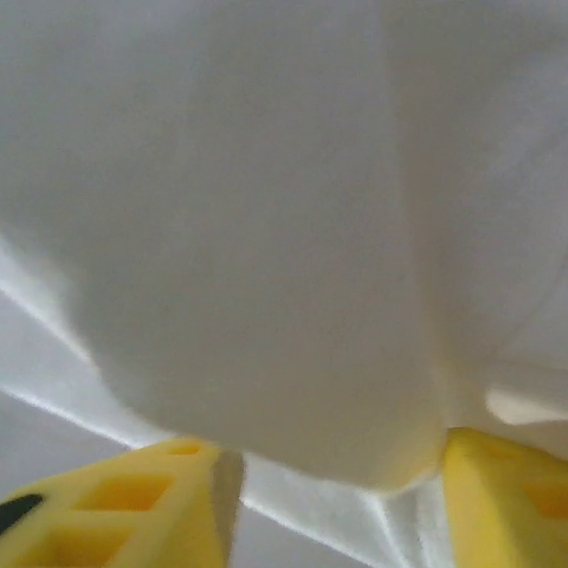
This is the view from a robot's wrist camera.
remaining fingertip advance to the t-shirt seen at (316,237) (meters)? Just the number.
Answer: 0.019
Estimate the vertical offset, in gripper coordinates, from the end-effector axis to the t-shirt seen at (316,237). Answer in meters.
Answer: 0.039 up
